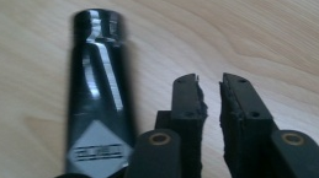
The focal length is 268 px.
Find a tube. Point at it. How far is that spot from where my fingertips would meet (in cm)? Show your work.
Where the fingertips would meet: pixel (207, 101), depth ≈ 11.2 cm
Tube: pixel (99, 105), depth ≈ 16.0 cm
Forward = object depth − fingertip depth = 16.0 − 11.2 = 4.8 cm
Right of the fingertips ≈ -6.1 cm
Down from the fingertips ≈ 0.6 cm
Straight-line distance = √(forward² + right² + down²) = √(4.8² + (-6.1)² + 0.6²) = 7.8 cm
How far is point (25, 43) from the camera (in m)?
0.204
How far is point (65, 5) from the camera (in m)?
0.216
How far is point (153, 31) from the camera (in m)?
0.208
